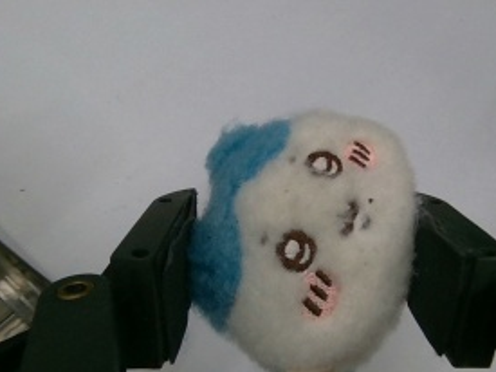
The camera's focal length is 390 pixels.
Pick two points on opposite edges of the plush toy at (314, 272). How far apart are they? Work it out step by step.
Real size: about 4.4 cm
Endpoints: (191, 266), (409, 277)
Size in pixels = sqrt((409 - 191)^2 + (277 - 266)^2) = 218 px
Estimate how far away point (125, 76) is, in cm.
24.4
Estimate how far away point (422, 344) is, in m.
0.184
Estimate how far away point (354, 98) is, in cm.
25.6
